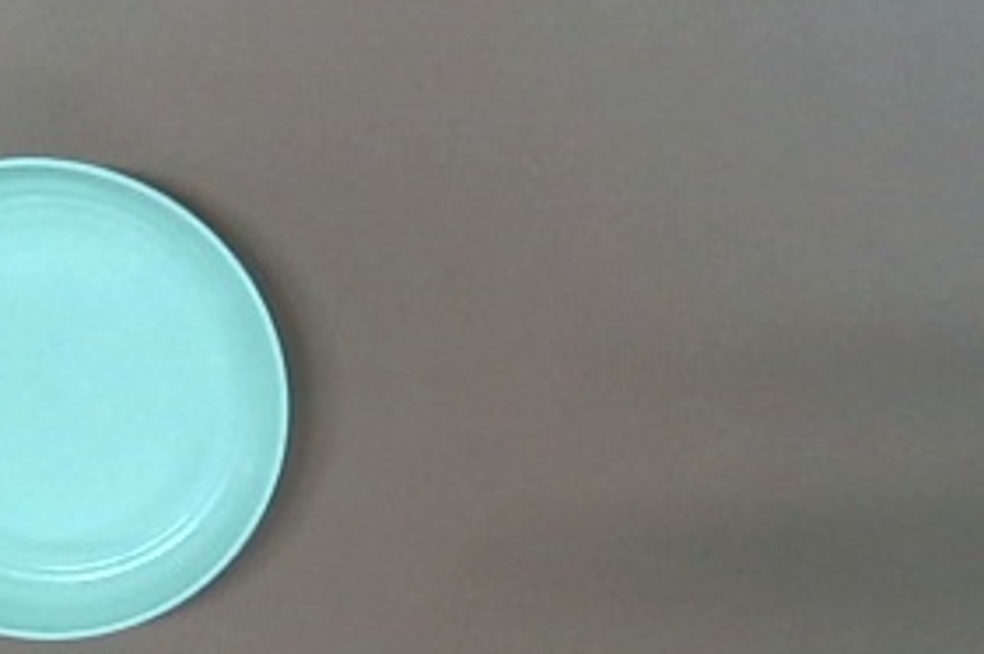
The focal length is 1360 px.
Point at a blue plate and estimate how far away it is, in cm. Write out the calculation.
Pixel: (36, 365)
Opposite edges: (40, 159), (40, 638)
Apparent span = 638 − 159 = 479 px
Physical span ≈ 19.9 cm
Depth = focal length × physical span ÷ apparent span = 1360 × 19.9 ÷ 479 = 56.5 cm
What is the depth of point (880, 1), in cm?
52.5
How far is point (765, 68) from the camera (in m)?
0.531
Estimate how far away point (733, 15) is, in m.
0.527
